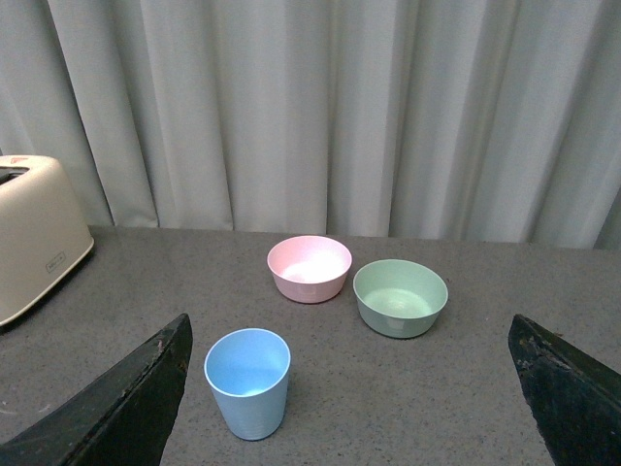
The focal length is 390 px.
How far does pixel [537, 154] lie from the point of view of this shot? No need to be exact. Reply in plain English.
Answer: The distance from the camera to pixel [537, 154] is 61 centimetres.
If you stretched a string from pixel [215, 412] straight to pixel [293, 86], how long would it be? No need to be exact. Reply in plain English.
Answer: The Euclidean distance from pixel [215, 412] to pixel [293, 86] measures 44 centimetres.
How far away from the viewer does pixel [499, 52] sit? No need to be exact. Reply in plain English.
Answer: The estimated depth of pixel [499, 52] from the camera is 57 centimetres.
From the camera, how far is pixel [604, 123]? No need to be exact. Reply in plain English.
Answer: Along the camera's viewing axis, pixel [604, 123] is 59 centimetres out.
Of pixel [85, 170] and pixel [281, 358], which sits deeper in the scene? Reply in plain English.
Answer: Comparing pixel [281, 358] and pixel [85, 170], the more distant object is pixel [85, 170].
